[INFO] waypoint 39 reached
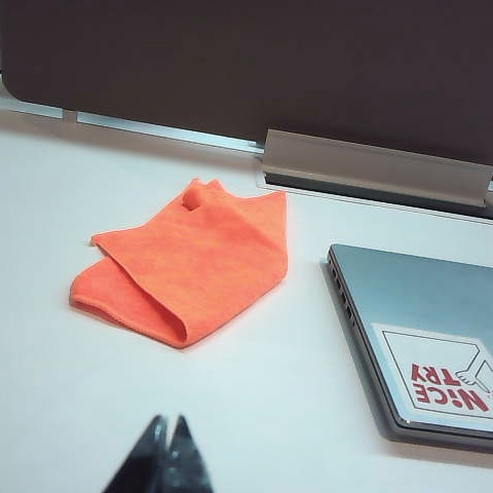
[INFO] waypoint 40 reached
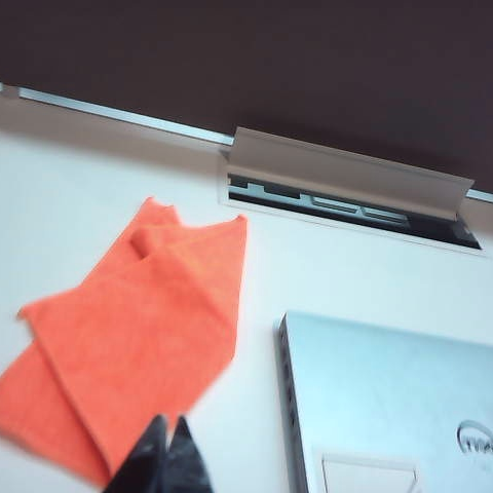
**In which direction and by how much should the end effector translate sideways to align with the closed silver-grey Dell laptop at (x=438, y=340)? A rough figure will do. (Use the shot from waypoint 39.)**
Right by 18 cm

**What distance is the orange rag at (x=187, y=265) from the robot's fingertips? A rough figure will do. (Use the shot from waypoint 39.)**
About 33 cm

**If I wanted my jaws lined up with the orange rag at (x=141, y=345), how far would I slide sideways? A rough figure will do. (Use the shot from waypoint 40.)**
Left by 6 cm

